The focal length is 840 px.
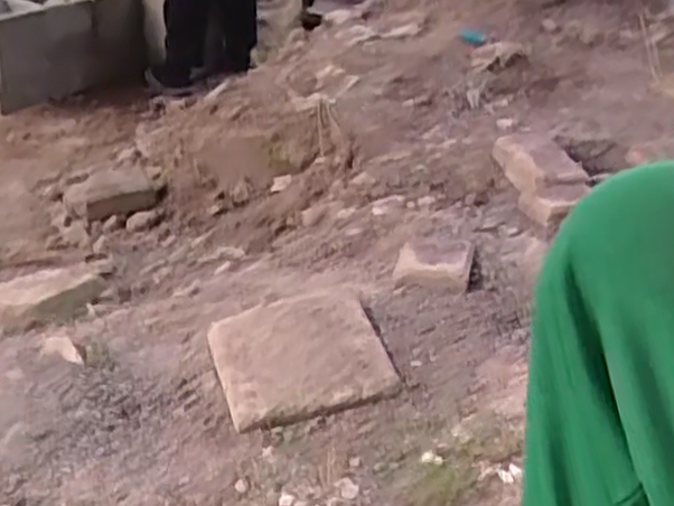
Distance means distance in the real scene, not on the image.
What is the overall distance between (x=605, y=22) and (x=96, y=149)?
53.53 inches

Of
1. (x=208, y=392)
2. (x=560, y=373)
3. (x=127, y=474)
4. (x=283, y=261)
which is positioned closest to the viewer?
(x=560, y=373)

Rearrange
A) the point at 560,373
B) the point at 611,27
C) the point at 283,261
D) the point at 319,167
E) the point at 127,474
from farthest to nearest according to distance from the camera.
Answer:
the point at 611,27, the point at 319,167, the point at 283,261, the point at 127,474, the point at 560,373

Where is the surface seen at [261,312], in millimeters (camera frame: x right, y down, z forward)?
(-96, 76, 1055)

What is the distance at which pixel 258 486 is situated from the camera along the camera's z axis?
86.7 cm

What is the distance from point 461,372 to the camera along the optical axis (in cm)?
100.1

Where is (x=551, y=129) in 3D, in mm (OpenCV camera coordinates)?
(428, -246, 1730)

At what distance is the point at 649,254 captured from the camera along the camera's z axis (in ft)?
1.27

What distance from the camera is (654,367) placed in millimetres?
379

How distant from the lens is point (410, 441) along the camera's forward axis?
92.6cm

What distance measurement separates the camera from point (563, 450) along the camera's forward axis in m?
0.43

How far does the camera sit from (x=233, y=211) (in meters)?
1.82

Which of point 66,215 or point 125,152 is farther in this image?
point 125,152

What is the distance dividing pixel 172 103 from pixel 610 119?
1250mm

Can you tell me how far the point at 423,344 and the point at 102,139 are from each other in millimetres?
1558

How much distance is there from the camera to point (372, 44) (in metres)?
2.10

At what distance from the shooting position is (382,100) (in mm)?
1802

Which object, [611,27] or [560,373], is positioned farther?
[611,27]

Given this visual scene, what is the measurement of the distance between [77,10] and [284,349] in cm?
173.0

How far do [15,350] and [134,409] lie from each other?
0.26m

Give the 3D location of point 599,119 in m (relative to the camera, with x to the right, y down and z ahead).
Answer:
(0.539, -0.273, 1.787)

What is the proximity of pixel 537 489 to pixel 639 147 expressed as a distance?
1326 millimetres
